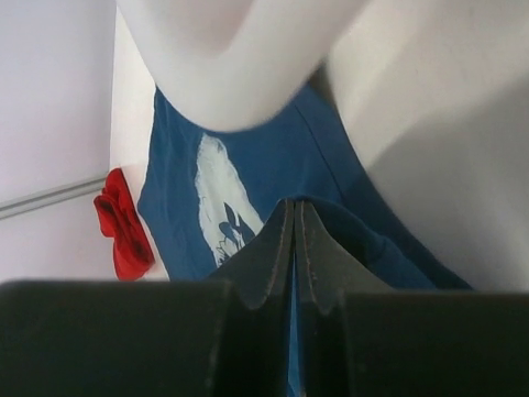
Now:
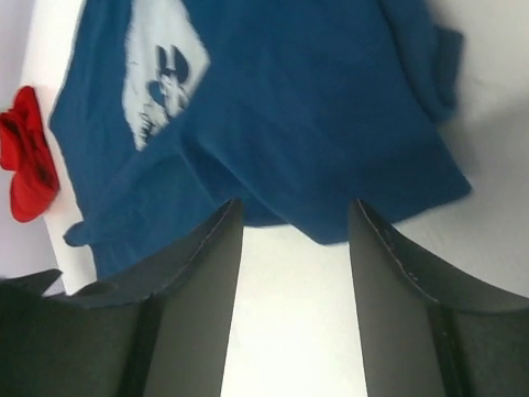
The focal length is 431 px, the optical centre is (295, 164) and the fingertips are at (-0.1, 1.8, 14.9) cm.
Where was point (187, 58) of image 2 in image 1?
[251, 228]
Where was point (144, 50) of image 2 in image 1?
[212, 195]
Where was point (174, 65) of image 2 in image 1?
[239, 223]
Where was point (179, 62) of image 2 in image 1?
[244, 225]
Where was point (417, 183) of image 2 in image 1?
out of view
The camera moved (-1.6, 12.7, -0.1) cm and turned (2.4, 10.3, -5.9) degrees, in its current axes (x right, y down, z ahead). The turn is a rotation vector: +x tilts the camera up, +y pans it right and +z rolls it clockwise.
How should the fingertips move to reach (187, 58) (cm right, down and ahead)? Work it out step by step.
In image 1: (251, 228)
Lens distortion: small
With the camera's turn undone = (251, 228) rotated by (-2.4, -10.3, 5.9) degrees = (162, 240)
Parallax in y = 240 − 58 = 182 px
Pixels from centre = 240 − 164 = 76 px
Depth = (focal length × move down − pixels from centre × move ahead) ÷ parallax = (431 × 12.7 − 76 × (-0.1)) ÷ 182 = (5473.7 − (-7.6)) ÷ 182 = 5481.3 ÷ 182 = 30.1 cm
Right of the camera = (x − centre x) × depth ÷ focal length = (187 − 295) × 30.1 ÷ 431 = -7.5 cm
Down from the camera = (y − centre y) × depth ÷ focal length = (58 − 164) × 30.1 ÷ 431 = -7.4 cm
From the fingertips = (right, down, depth) − fingertips = (-7.5, -7.4, 30.1) − (-0.1, 1.8, 14.9) = (-7.4, -9.2, 15.2) cm
Between the fingers? no
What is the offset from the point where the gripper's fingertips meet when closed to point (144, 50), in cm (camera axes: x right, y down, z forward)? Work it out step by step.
In image 1: (212, 195)
Lens distortion: small
With the camera's turn undone = (212, 195) rotated by (-2.4, -10.3, 5.9) degrees = (124, 202)
Parallax in y = 202 − 50 = 152 px
Pixels from centre = 202 − 164 = 38 px
Depth = (focal length × move down − pixels from centre × move ahead) ÷ parallax = (431 × 12.7 − 38 × (-0.1)) ÷ 152 = (5473.7 − (-3.8)) ÷ 152 = 5477.5 ÷ 152 = 36.0 cm
Right of the camera = (x − centre x) × depth ÷ focal length = (144 − 295) × 36.0 ÷ 431 = -12.6 cm
Down from the camera = (y − centre y) × depth ÷ focal length = (50 − 164) × 36.0 ÷ 431 = -9.5 cm
From the fingertips = (right, down, depth) − fingertips = (-12.6, -9.5, 36.0) − (-0.1, 1.8, 14.9) = (-12.5, -11.3, 21.1) cm
Between the fingers? no
